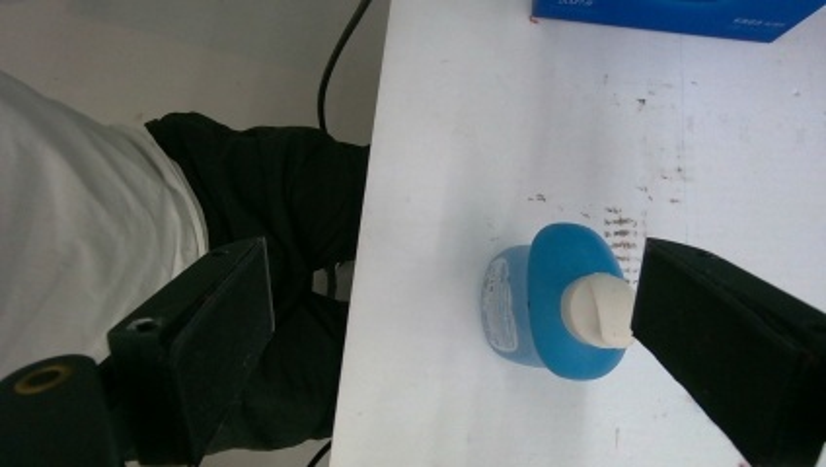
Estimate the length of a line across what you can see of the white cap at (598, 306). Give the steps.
True size ≈ 3.2 cm
Endpoints: (598, 273), (598, 345)
Apparent size = 345 - 273 = 72 px
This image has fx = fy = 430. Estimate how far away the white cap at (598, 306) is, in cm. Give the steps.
Distance from the camera = focal length × true size / apparent size = 430 × 3.2 / 72 = 19.1 cm
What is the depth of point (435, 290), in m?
0.377
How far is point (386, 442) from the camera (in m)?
0.353
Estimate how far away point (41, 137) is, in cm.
35.0
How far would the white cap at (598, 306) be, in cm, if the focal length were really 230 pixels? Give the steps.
Distance from the camera = focal length × true size / apparent size = 230 × 3.2 / 72 = 10.2 cm
